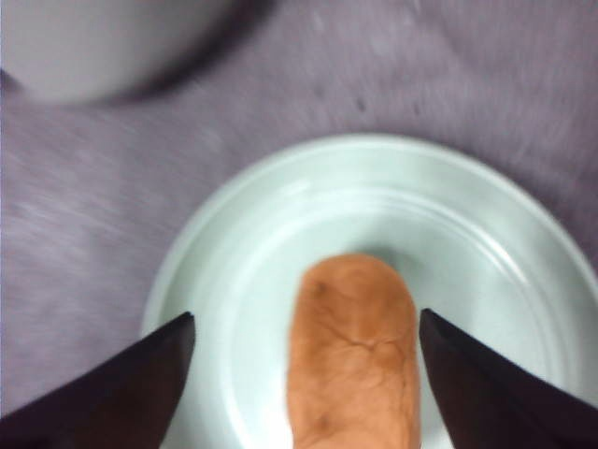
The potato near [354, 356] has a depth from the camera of 0.15 m.
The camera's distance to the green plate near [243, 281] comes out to 0.21 m.
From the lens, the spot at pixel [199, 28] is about 0.22 m away.
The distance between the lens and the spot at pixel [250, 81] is 0.24 m.
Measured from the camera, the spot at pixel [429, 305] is 0.19 m away.
